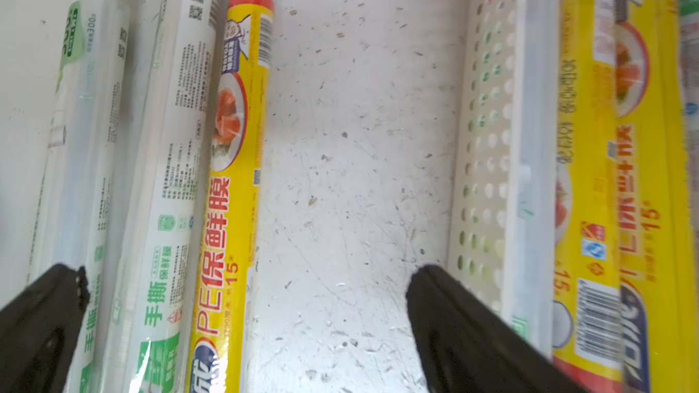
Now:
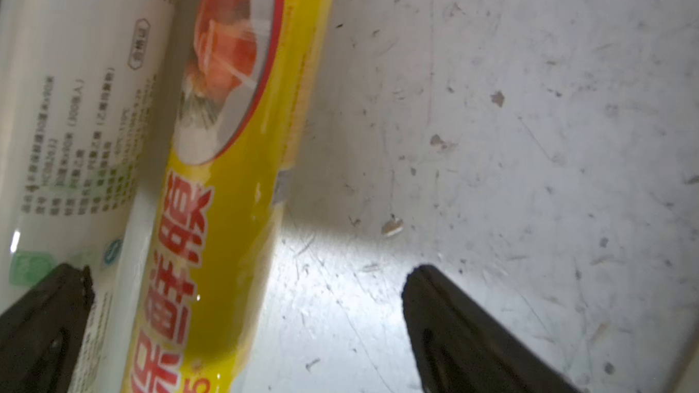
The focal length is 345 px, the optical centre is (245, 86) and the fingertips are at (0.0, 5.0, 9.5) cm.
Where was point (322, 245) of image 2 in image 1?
[282, 218]
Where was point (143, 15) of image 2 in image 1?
[199, 118]
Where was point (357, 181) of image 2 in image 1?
[293, 182]
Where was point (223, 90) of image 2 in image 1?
[229, 139]
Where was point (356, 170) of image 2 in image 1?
[291, 177]
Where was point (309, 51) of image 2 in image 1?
[260, 122]
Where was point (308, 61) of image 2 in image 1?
[261, 126]
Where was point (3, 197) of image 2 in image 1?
[155, 193]
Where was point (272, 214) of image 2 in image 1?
[256, 188]
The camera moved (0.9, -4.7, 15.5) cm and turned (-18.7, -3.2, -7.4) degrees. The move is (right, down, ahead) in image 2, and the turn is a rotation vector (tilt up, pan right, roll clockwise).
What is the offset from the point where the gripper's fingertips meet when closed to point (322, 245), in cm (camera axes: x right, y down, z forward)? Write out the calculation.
In image 1: (282, 218)
Lens distortion: small
Corrected for the turn = (282, 218) rotated by (18.7, 3.2, 7.4) degrees = (289, 105)
Parallax in y = 105 − 245 = -140 px
Pixels from centre = 105 − 86 = 19 px
Depth = (focal length × move down − pixels from centre × move ahead) / parallax = (345 × (-4.7) − 19 × 15.5) / (-140) = (-1621.5 − 294.5) / (-140) = -1916 / (-140) = 13.7 cm
Right of the camera ≈ 3.0 cm
Down from the camera ≈ 5.9 cm
From the fingertips = (right, down, depth) − fingertips = (3.0, 5.9, 13.7) − (0.0, 5.0, 9.5) = (3.0, 0.9, 4.2) cm
Between the fingers? no
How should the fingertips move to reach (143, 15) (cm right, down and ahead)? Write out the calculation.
In image 1: (199, 118)
Lens distortion: small
Corrected for the turn = (199, 118) rotated by (18.7, 3.2, 7.4) degrees = (221, -1)
Parallax in x = 221 − 143 = 78 px
Pixels from centre = 221 − 245 = -24 px
Depth = (focal length × move right − pixels from centre × move ahead) / parallax = (345 × 0.9 − (-24) × 15.5) / 78 = (310.5 − (-372)) / 78 = 682.5 / 78 = 8.8 cm
Right of the camera = (x − centre x) × depth / focal length = (143 − 245) × 8.8 / 345 = -2.6 cm
Down from the camera = (y − centre y) × depth / focal length = (15 − 86) × 8.8 / 345 = -1.8 cm
From the fingertips = (right, down, depth) − fingertips = (-2.6, -1.8, 8.8) − (0.0, 5.0, 9.5) = (-2.6, -6.8, -0.7) cm
Between the fingers? no
